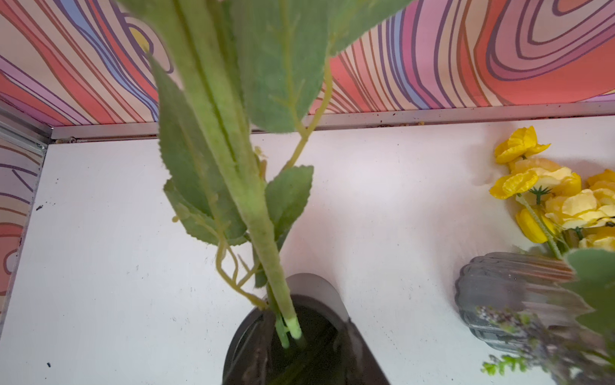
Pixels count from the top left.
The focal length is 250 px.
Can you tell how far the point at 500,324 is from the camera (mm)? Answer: 128 mm.
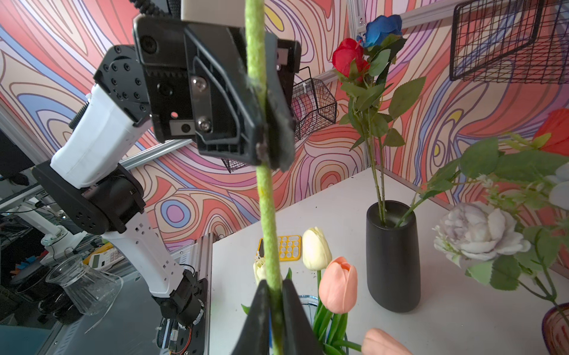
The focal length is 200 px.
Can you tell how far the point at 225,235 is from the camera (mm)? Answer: 847 mm.
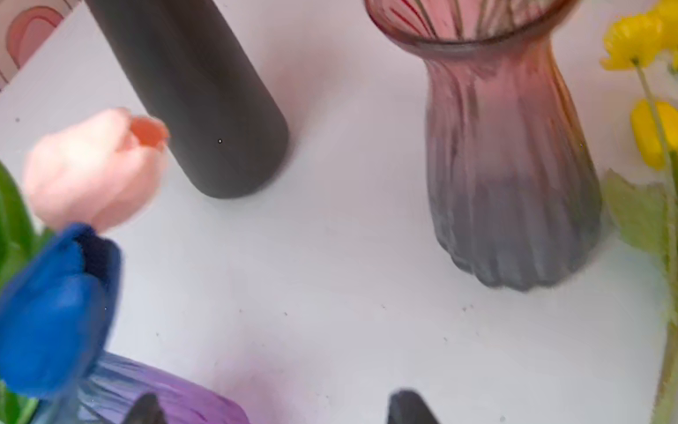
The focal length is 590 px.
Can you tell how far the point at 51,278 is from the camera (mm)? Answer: 154 mm.
